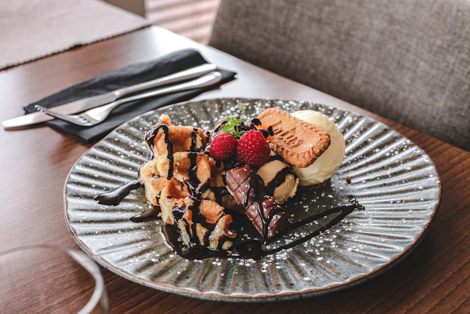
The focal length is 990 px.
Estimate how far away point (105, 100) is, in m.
0.923
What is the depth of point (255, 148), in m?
0.777
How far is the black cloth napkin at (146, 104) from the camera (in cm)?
94.2
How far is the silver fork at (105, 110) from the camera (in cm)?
91.6
